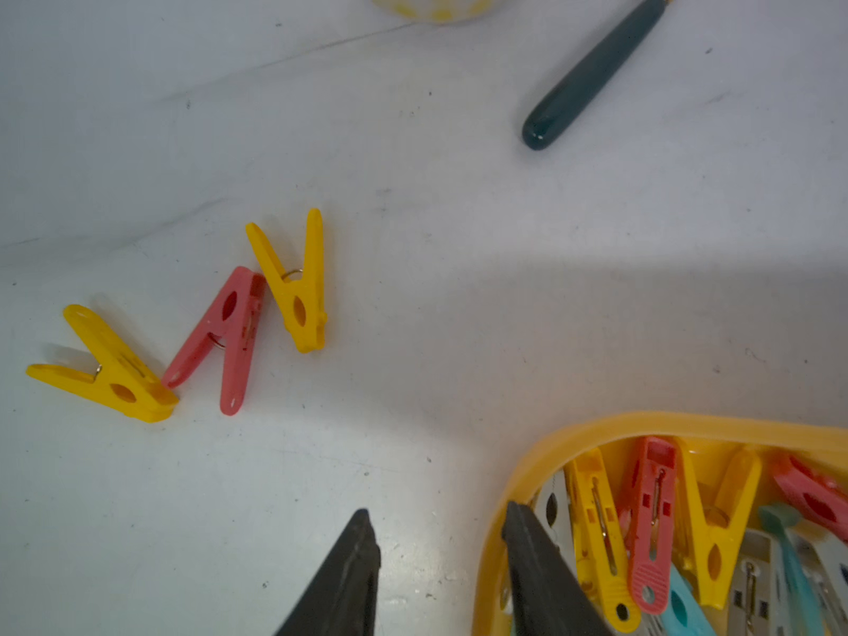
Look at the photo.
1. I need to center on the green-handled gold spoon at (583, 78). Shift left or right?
Right
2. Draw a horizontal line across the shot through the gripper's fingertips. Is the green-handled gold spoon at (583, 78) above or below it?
Above
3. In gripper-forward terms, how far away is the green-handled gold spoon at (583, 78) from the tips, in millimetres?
116 millimetres
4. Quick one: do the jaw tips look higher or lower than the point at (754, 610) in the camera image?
Higher
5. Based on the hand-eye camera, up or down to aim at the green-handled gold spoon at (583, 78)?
Up
